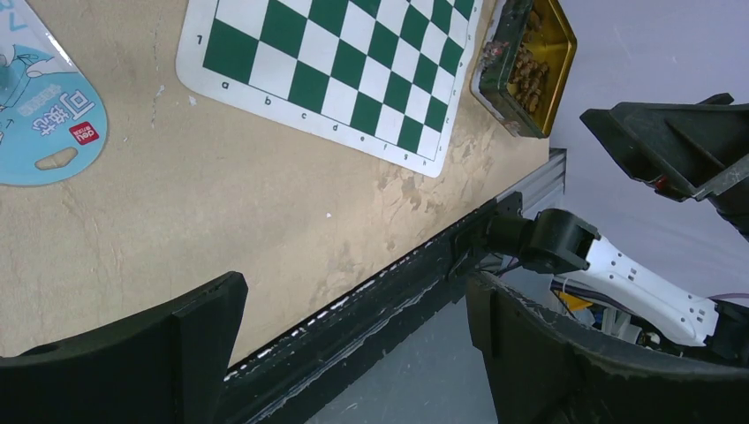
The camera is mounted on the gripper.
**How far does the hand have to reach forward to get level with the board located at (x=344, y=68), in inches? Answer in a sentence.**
The forward offset of the board located at (x=344, y=68) from the gripper's fingertips along the gripper's axis is 10.8 in.

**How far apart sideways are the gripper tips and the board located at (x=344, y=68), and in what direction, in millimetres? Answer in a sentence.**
The lateral move that lines the hand up with the board located at (x=344, y=68) is 27 mm left.

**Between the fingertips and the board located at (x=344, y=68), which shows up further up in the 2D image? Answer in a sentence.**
In the 2D image, the board located at (x=344, y=68) appears further up.

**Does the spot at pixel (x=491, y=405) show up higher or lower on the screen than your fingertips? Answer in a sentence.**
The spot at pixel (x=491, y=405) is lower in the picture.

